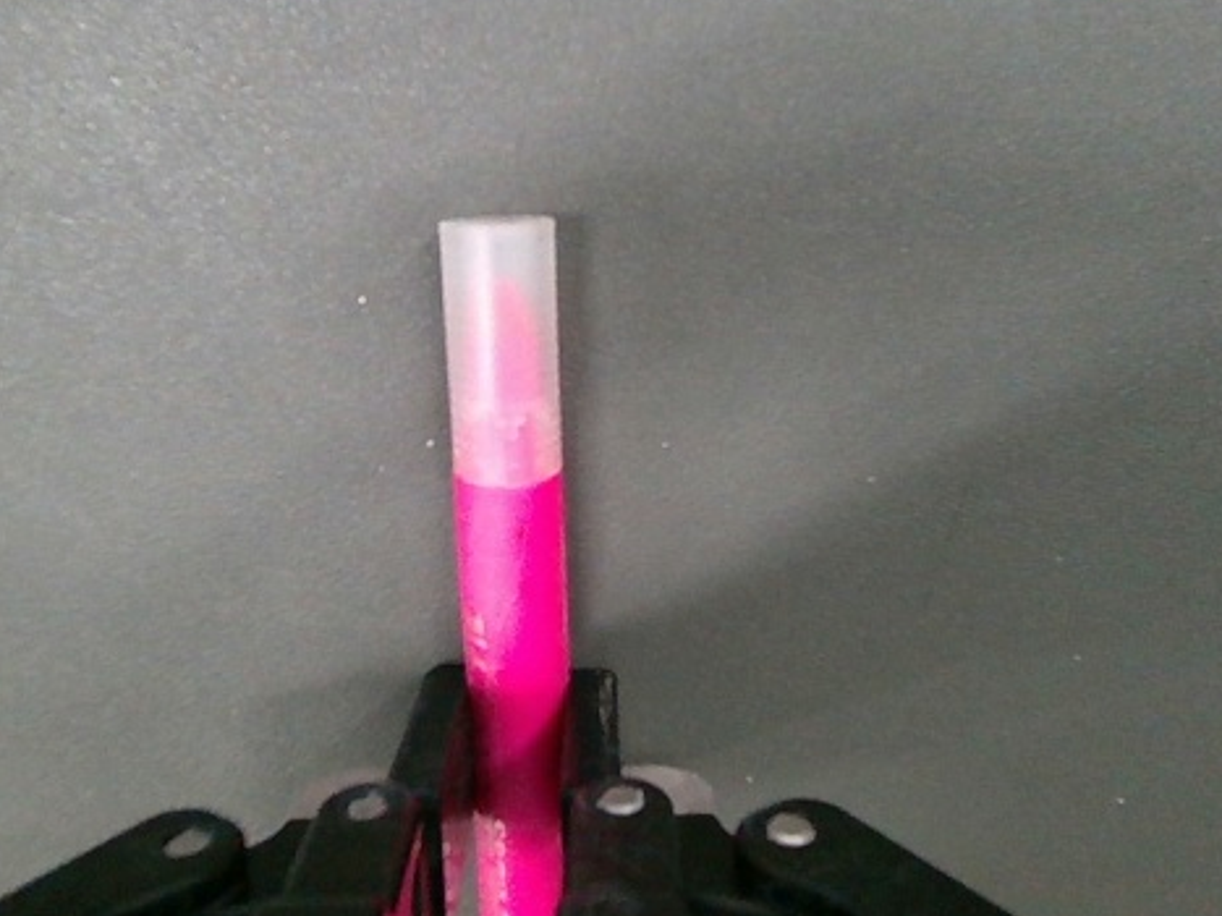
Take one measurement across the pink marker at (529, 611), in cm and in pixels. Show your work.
Real size ≈ 1.5 cm
Opposite edges: (462, 614), (566, 610)
Size in pixels = √((566 − 462)² + (614 − 610)²) = 104 px
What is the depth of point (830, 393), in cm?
15.0
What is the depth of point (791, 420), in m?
0.150
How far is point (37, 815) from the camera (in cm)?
16.2
